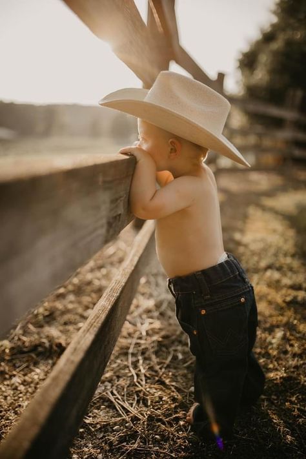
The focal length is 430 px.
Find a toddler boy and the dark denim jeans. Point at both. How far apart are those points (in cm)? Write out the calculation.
Toddler boy: pixel (194, 241), depth ≈ 98.1 cm
Dark denim jeans: pixel (219, 342), depth ≈ 99.2 cm
Gap in the image plane ≈ 24.0 cm
Depth gap = 99.2 - 98.1 = 1.1 cm
Total distance = √(gap in the image plane² + depth gap²) = √(24.0² + 1.1²) = 24.0 cm
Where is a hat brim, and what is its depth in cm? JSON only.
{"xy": [170, 121], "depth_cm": 84.9}
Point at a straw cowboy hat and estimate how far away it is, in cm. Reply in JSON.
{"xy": [180, 110], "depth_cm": 87.0}
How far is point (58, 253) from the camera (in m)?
0.605
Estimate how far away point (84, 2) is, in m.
0.738
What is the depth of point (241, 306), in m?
1.005
